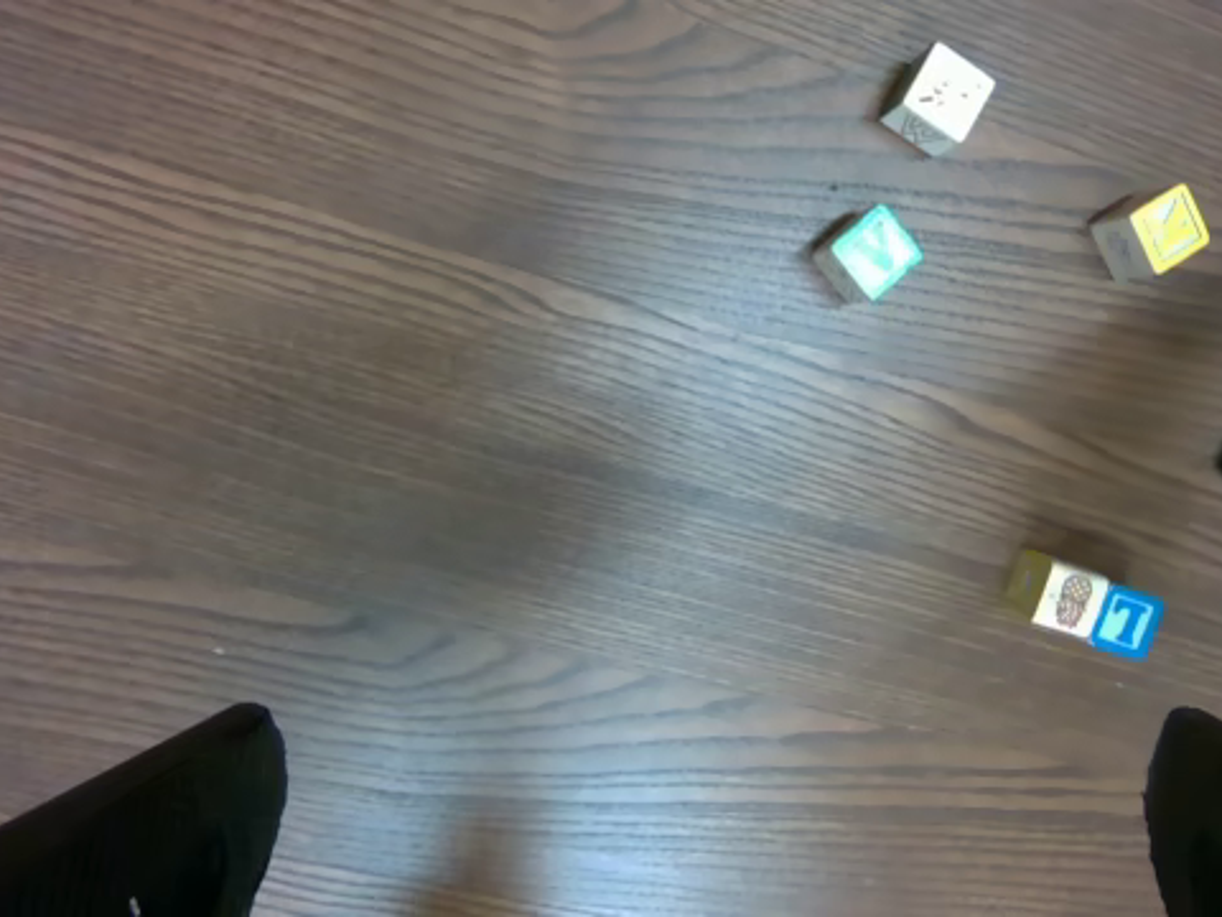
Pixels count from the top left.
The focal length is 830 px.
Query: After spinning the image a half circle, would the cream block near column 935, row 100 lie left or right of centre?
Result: Left
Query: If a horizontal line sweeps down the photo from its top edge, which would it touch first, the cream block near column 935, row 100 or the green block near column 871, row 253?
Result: The cream block
